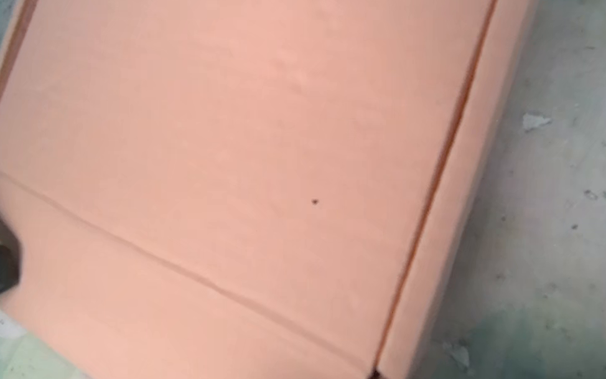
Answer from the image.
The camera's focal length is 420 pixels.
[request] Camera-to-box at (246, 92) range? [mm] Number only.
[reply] 105
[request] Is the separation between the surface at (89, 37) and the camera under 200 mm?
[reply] Yes
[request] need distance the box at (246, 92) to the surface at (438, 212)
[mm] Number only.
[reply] 53
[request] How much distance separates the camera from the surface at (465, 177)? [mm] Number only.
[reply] 81
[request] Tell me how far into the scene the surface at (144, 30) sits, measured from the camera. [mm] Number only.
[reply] 123
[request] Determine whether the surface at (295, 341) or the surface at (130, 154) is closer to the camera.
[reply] surface at (295, 341)
